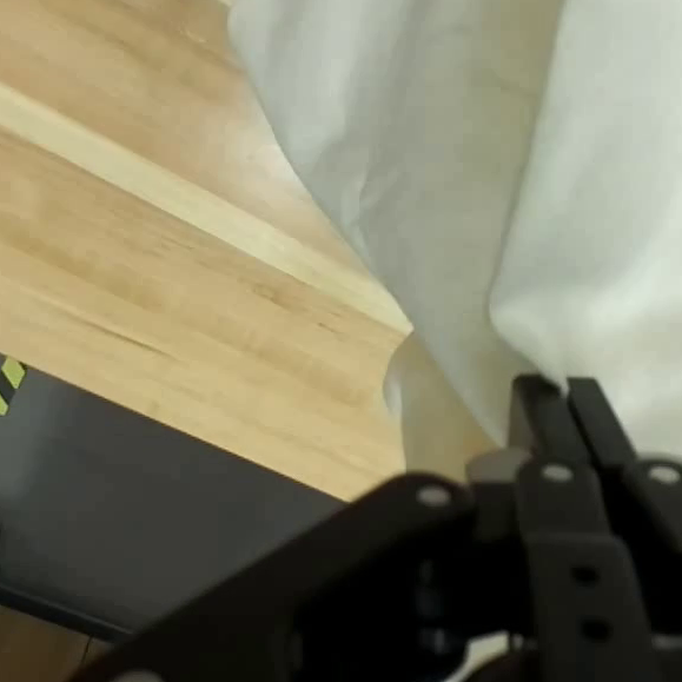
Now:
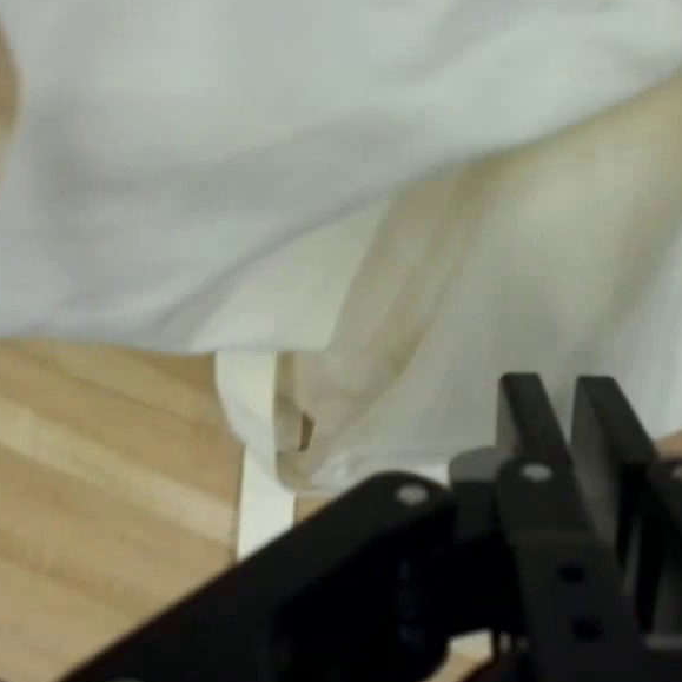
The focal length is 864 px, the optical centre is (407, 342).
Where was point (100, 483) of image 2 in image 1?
[315, 284]
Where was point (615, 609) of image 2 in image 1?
on the gripper
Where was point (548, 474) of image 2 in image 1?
on the gripper
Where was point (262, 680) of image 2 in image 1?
on the gripper
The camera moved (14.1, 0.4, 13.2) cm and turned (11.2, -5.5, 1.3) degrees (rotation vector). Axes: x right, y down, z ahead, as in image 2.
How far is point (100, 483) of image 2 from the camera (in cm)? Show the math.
Match in image 1: (315, 284)
Lens distortion: small
Corrected for the turn = (315, 284) rotated by (-11.2, 5.5, -1.3) degrees = (399, 455)
Disparity in x = 399 - 100 = 299 px
Pixels from centre = 399 - 407 = -8 px
Depth = (focal length × move right - pixels from centre × move ahead) / disparity = (864 × 14.1 - (-8) × 13.2) / 299 = (12182.4 - (-105.6)) / 299 = 12288 / 299 = 41.1 cm
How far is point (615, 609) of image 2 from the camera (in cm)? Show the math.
Match in image 1: it moves with the camera, so can't triangulate
Depth by eye ≈ 9.1 cm
